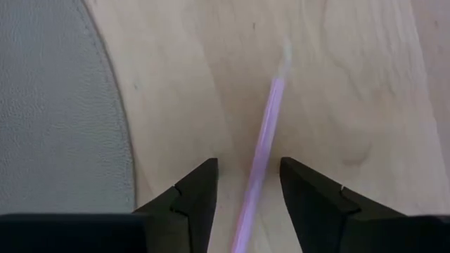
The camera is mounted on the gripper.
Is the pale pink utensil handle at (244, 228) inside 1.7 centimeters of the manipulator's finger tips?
No

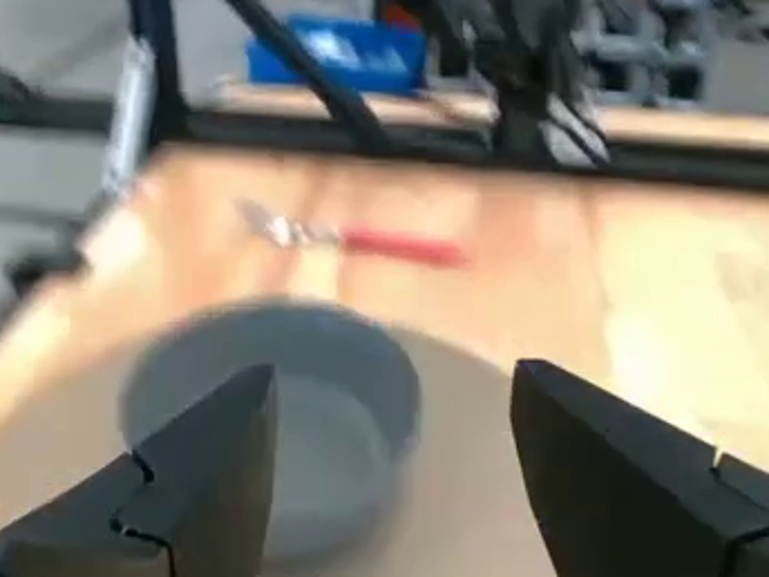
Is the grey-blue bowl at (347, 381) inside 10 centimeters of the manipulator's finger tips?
No

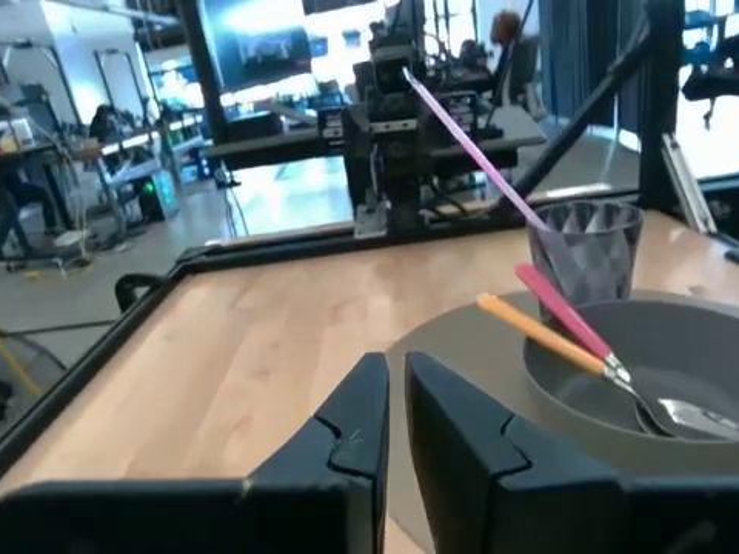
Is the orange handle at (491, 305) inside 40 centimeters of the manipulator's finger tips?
Yes

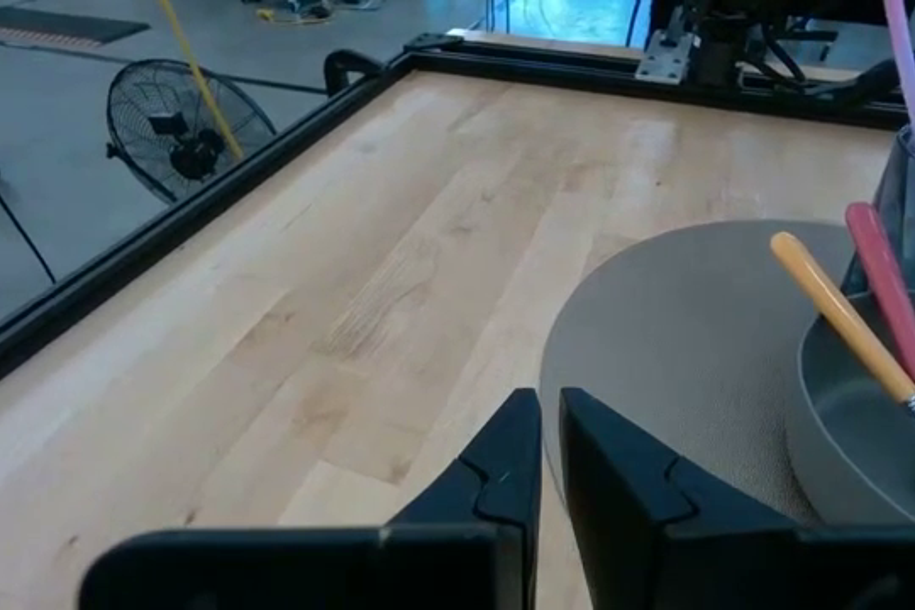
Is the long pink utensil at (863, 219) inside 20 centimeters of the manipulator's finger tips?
No

